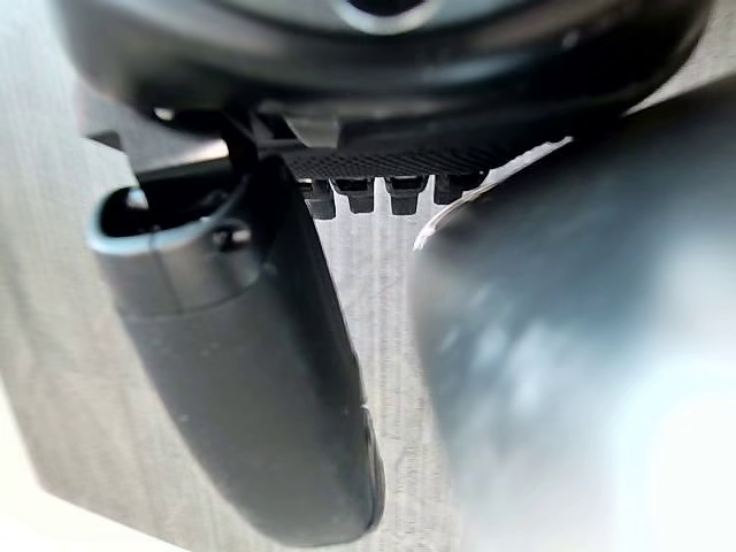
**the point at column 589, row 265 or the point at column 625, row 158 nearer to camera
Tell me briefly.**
The point at column 589, row 265.

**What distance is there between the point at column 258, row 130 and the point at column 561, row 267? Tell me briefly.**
Roughly 0.057 metres.

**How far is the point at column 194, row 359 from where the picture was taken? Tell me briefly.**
0.059 metres, roughly.

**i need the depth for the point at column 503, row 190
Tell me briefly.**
Approximately 0.084 metres.

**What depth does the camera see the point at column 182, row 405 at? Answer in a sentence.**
The camera is 0.065 metres from the point at column 182, row 405.

